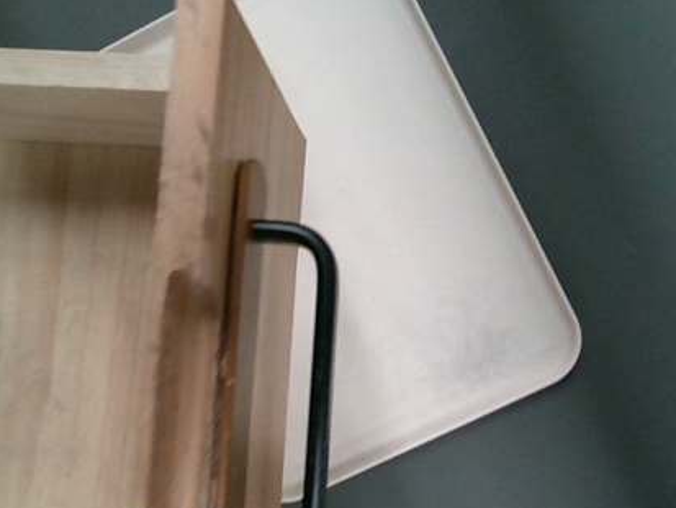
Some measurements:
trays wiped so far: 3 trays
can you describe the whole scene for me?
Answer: an open, light wooden box or drawer fills the left side, with a curved black handle on its outer side. a pale tray with rounded corners lies at an angle behind it, and the surface underneath is a dark grey-green.
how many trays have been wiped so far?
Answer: 3 trays
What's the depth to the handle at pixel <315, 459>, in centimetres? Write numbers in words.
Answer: twenty-one centimetres
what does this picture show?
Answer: a wooden box or drawer with a black handle sits partly over a pale tray on a dark surface.
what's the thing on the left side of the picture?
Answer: it's an open wooden box or drawer with its inside showing.
